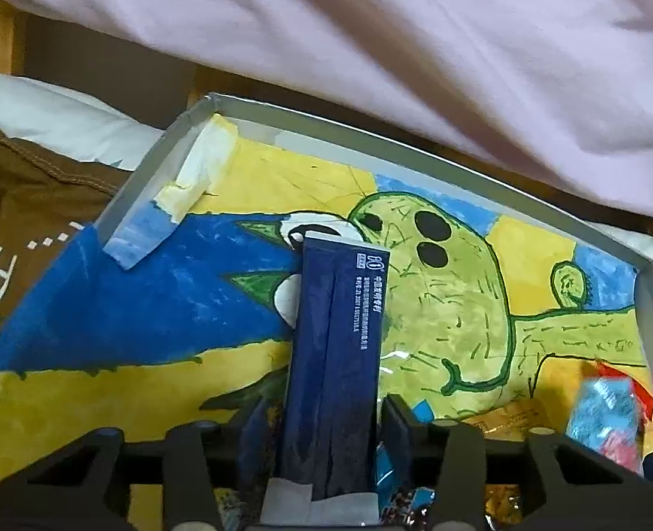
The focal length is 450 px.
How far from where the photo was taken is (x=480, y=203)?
0.294 metres

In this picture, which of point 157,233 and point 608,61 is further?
point 608,61

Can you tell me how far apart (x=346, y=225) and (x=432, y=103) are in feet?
0.328

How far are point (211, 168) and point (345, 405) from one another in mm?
168

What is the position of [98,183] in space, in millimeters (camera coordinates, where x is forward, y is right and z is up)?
(236, -135, 51)

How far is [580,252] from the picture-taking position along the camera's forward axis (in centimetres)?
29.3

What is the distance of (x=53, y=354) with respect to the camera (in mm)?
146

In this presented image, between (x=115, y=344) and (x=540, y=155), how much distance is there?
29.2 centimetres

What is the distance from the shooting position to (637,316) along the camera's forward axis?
0.281 m

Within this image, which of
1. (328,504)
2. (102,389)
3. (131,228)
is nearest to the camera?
(328,504)

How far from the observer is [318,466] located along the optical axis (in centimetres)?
14.4

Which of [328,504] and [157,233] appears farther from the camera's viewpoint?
[157,233]

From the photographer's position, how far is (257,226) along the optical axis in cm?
24.7

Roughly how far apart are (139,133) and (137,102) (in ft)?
0.137

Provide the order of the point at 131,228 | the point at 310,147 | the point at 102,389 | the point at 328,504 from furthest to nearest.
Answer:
the point at 310,147
the point at 131,228
the point at 102,389
the point at 328,504

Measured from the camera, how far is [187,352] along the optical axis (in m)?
0.188

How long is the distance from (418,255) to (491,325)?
6.0cm

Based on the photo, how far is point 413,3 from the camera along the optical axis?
0.222 m

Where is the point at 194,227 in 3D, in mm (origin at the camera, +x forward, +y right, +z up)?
(235, -72, 21)

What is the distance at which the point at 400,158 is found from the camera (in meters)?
0.287

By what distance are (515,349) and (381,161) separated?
5.82 inches

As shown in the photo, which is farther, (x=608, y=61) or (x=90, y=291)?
(x=608, y=61)

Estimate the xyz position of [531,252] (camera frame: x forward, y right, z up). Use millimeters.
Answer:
(285, 142, 11)
